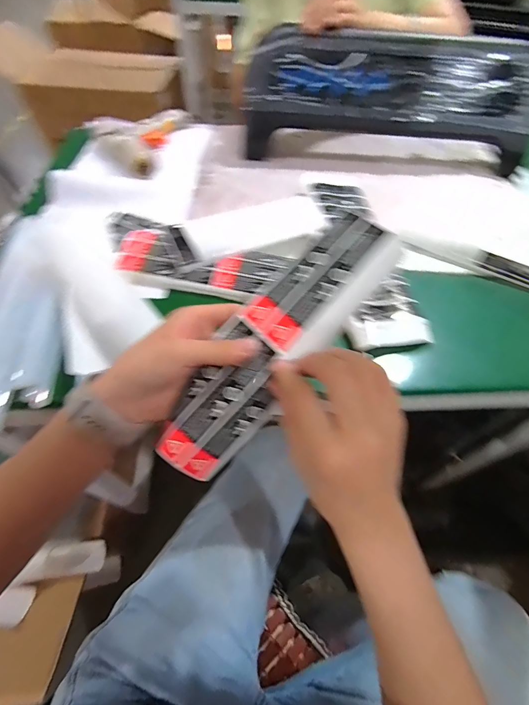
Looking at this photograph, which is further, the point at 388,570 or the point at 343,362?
the point at 388,570

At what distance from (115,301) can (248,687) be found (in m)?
0.46

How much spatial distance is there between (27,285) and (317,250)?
34.5cm

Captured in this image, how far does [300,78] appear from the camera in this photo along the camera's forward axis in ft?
1.70

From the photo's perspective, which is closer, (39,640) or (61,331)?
(61,331)

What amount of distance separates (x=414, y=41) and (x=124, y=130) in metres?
0.49

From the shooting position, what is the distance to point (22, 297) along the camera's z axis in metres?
0.39

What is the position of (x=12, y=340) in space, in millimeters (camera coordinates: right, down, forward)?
(-271, -13, 372)

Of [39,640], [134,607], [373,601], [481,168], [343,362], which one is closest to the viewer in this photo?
[343,362]

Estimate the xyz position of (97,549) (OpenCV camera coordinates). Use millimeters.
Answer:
(-353, 417, 739)

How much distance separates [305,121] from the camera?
1.817 feet

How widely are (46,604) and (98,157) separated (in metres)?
0.84

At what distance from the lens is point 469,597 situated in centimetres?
41.3

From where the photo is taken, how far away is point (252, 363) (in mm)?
263

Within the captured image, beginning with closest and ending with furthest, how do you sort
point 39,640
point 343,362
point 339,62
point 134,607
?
point 343,362
point 134,607
point 339,62
point 39,640

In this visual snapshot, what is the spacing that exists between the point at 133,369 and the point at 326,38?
57.9 cm

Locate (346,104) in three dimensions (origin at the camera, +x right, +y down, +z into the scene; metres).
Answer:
(0.132, -0.402, 0.537)

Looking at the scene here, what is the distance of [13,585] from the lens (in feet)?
2.14

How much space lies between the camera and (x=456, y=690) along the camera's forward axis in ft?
0.74

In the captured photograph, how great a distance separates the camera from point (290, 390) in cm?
24.1

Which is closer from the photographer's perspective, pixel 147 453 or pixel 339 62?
pixel 339 62

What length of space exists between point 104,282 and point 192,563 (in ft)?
1.23

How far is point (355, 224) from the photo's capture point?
25.9 centimetres
